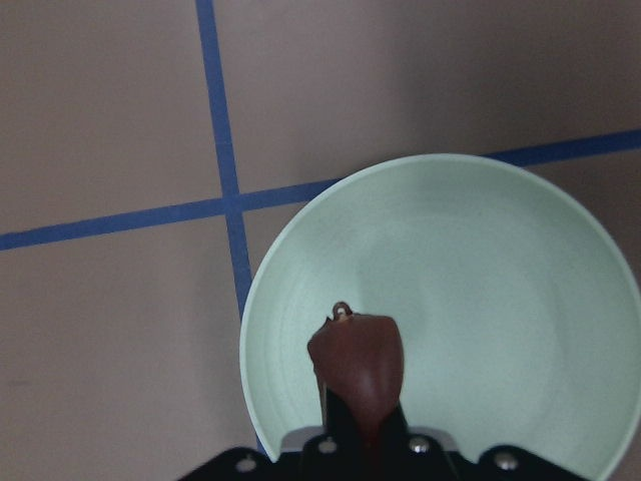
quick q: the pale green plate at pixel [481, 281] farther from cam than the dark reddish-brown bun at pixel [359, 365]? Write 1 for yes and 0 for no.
1
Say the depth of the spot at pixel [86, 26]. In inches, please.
10.5 inches
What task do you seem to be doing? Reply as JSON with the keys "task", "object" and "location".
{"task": "picking up or putting down an object", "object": "dark reddish-brown object", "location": "at the pale green plate"}
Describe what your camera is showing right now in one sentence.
My black gripper is at the bottom of the view with a dark reddish-brown object at its jaws, over a pale green round plate on a brownish surface crossed by blue lines.
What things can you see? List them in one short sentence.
I can see a pale green plate, a dark reddish-brown object, a brownish surface with blue lines, and part of my black gripper.
